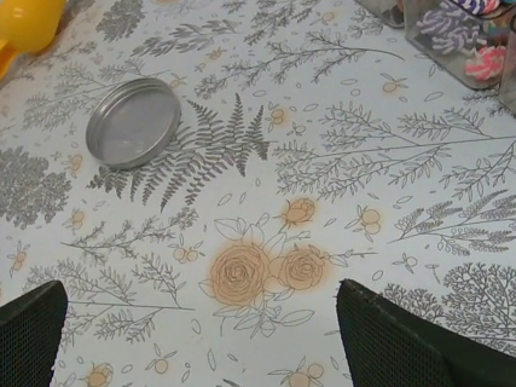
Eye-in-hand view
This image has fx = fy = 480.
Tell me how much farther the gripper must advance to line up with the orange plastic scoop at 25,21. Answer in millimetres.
Approximately 382 millimetres
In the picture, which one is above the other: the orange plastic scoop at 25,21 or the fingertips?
The orange plastic scoop at 25,21
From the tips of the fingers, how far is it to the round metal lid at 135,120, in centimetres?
Approximately 28.7 centimetres
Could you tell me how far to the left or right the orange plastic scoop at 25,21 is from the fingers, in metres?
Left 0.180 metres
